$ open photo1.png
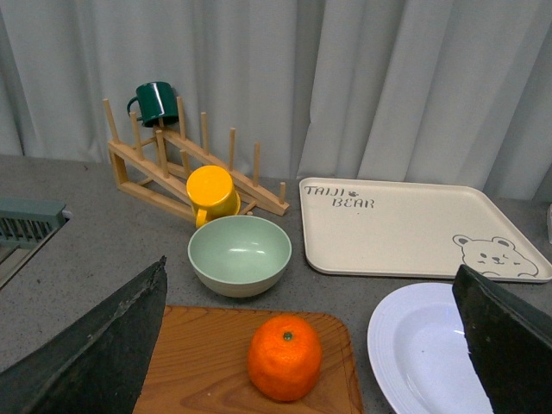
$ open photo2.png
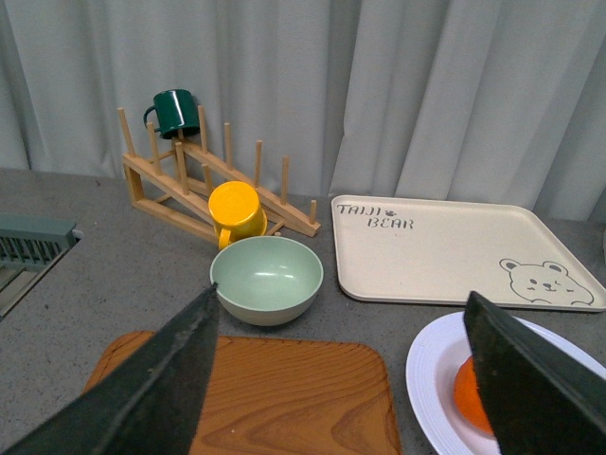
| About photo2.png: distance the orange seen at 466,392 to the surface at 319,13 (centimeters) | 54.0 |
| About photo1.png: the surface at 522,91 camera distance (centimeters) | 62.3 |
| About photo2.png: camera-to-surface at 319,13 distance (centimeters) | 56.4 |
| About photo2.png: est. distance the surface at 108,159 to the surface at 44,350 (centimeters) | 46.3 |
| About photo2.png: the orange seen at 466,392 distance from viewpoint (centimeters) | 35.4 |
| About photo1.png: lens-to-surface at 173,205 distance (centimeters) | 61.3 |
